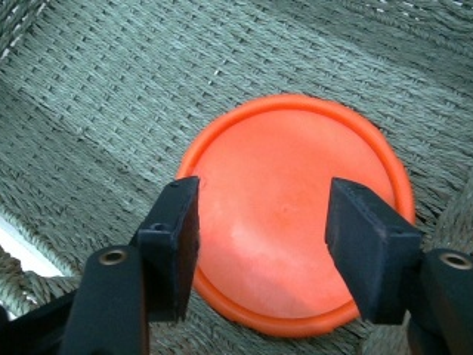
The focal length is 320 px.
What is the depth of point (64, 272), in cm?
16.5
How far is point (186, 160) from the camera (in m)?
0.22
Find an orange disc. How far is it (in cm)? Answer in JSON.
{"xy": [293, 215], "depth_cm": 20.3}
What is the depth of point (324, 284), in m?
0.19
